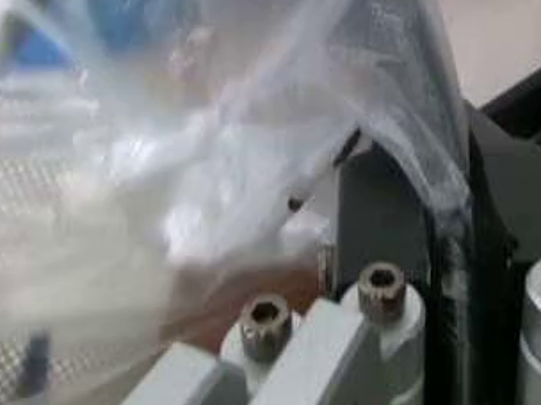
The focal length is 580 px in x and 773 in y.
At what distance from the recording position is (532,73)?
45.7 cm

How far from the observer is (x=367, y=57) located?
0.115 m

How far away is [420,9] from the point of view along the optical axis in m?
0.109

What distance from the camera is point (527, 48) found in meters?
0.442

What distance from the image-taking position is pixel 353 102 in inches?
4.55
